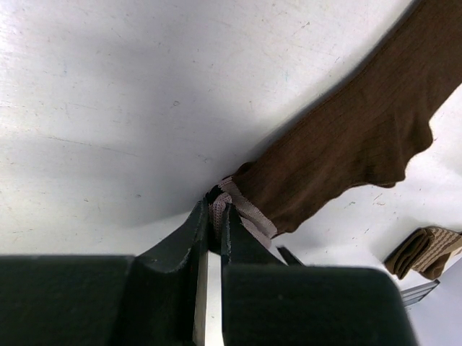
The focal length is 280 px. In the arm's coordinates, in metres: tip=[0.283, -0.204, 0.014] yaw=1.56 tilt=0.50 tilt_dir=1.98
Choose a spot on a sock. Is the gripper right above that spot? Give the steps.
Sock: at (427, 249)
Where the gripper would land: (213, 199)
Error right in the picture ≈ 0.257 m
Error up in the picture ≈ -0.166 m
Picture right, in the arm's axes = (cos(yaw), sin(yaw)) = (cos(1.56), sin(1.56)) = (0.011, 1.000)
Picture up, in the arm's axes = (-sin(yaw), cos(yaw)) = (-1.000, 0.011)
Move = error right * picture right + error up * picture up = 0.257 * (0.011, 1.000) + (-0.166) * (-1.000, 0.011) = (0.169, 0.255) m
Target = tip + move = (0.283, -0.204) + (0.169, 0.255) = (0.452, 0.051) m
Length of the move = sqrt(0.169^2 + 0.255^2) = 0.306 m
Lined up (within 0.02 m)? 0.306 >= 0.02, so no
